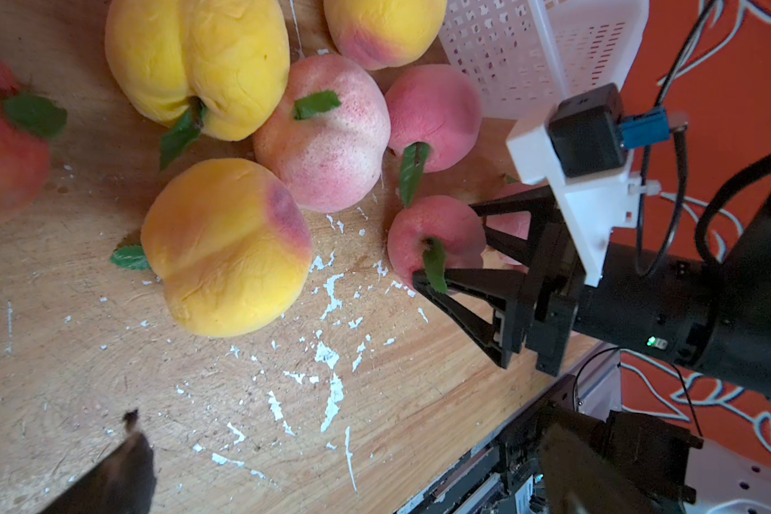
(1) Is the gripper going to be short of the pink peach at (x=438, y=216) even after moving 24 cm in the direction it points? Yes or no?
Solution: No
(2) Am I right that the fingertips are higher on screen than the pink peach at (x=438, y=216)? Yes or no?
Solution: No
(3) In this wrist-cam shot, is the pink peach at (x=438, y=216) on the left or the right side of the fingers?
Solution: Right
